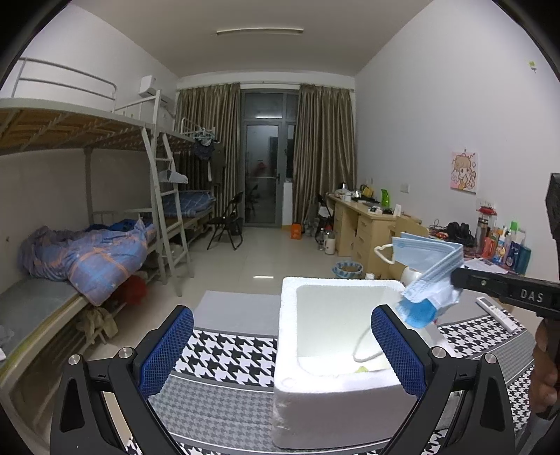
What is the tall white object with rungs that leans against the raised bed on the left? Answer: It is a ladder for the bunk bed.
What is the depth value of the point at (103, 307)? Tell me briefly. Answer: Depth: 114 cm.
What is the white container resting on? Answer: A table with a black-and-white patterned covering
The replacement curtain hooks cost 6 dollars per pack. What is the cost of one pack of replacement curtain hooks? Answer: One pack of replacement curtain hooks costs 6 dollars.
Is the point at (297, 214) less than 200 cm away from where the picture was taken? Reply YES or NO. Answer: NO
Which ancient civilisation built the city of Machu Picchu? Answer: The Inca civilisation
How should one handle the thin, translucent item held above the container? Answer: It should be gripped gently and lowered slowly so that it does not tear or snag.
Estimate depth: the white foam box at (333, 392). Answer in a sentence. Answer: Its depth is about 12 cm.
